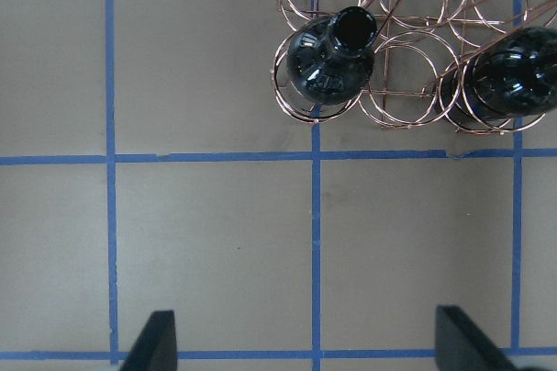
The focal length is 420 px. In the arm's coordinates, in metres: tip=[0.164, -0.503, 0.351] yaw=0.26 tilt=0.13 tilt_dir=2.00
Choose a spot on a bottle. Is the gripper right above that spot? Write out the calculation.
Bottle: pixel (345, 52)
Going straight down, the gripper lands at: (289, 220)
Gap right in the image ≈ 0.031 m
Gap up in the image ≈ 0.125 m
Image right, in the arm's axes = (cos(yaw), sin(yaw)) = (cos(0.26), sin(0.26)) = (0.966, 0.257)
Image up, in the arm's axes = (-sin(yaw), cos(yaw)) = (-0.257, 0.966)
Move = gap right × image right + gap up × image up = 0.031 × (0.966, 0.257) + 0.125 × (-0.257, 0.966) = (-0.002, 0.129) m
Goal = tip + move = (0.164, -0.503) + (-0.002, 0.129) = (0.162, -0.374) m
Distance to move = √((-0.002)² + 0.129²) = 0.129 m
Lined up (within 0.02 m)? 0.129 ≥ 0.02, so no
